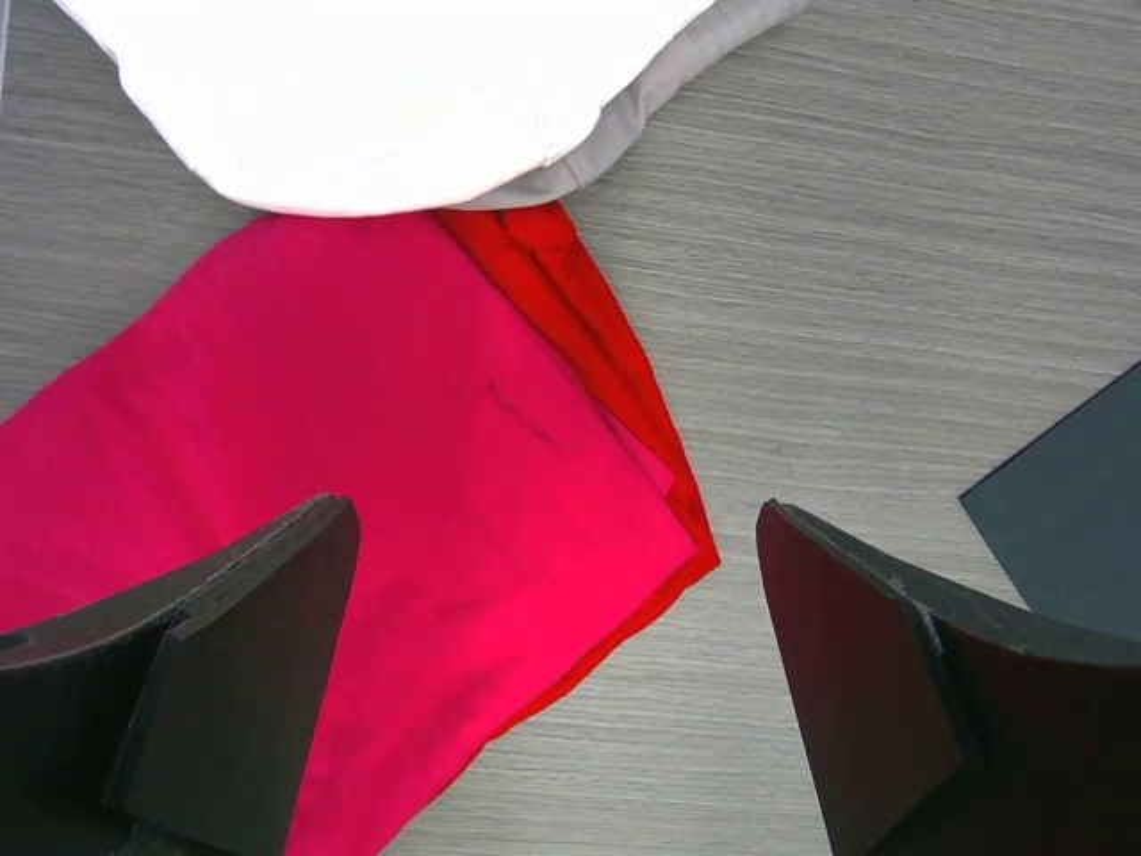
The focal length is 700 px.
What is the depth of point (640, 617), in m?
0.299
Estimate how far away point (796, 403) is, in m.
0.318
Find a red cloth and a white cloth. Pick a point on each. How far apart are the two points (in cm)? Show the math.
Red cloth: pixel (330, 355), depth: about 27.7 cm
White cloth: pixel (327, 107), depth: about 26.5 cm
Gap across the image: about 9.3 cm
Depth gap = 27.7 - 26.5 = 1.2 cm
Total distance = sqrt(gap across the image^2 + depth gap^2) = sqrt(9.3^2 + 1.2^2) = 9.4 cm
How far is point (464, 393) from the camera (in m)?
0.280
